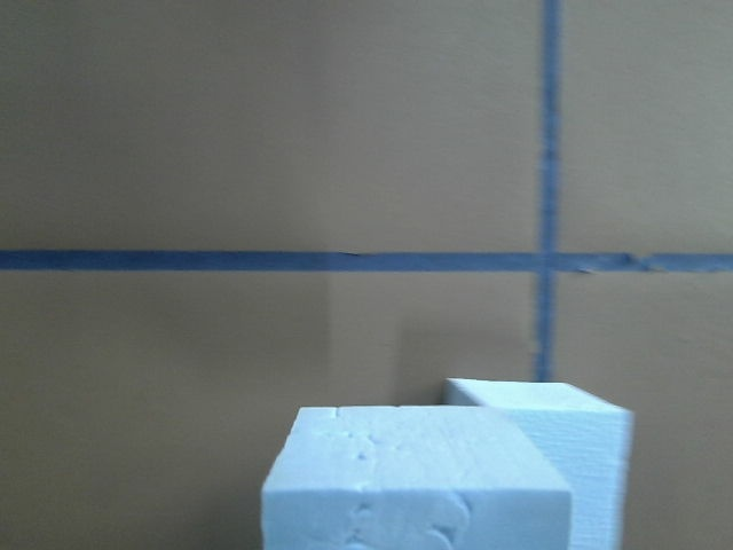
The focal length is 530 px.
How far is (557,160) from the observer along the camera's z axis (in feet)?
0.90

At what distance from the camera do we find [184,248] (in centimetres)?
25.6

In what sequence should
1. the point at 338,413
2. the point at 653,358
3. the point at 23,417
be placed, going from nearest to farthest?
1. the point at 338,413
2. the point at 23,417
3. the point at 653,358

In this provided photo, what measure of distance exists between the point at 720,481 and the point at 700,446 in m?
0.02

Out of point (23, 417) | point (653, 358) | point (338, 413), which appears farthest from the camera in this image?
point (653, 358)

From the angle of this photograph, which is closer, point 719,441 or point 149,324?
point 149,324

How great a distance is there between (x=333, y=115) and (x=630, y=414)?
218 millimetres

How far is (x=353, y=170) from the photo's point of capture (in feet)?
0.87

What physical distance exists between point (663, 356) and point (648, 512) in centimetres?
8.3

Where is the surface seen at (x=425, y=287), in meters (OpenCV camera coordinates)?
(0.029, 0.004, 0.268)

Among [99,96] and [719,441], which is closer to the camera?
[99,96]

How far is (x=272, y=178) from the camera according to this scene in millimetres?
260

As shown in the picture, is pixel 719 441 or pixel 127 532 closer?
pixel 127 532

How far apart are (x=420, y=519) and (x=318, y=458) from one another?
26 mm

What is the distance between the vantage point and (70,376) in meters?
0.25

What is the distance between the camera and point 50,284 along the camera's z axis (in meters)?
0.25

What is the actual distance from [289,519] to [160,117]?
8.36 inches

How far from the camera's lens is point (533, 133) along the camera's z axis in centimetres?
27.4

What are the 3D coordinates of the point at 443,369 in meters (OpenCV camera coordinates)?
(0.039, 0.046, 0.269)

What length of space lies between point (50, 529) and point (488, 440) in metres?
0.23

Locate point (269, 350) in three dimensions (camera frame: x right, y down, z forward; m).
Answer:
(-0.048, 0.035, 0.260)

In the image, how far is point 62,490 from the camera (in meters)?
0.25

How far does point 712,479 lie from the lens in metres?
0.28
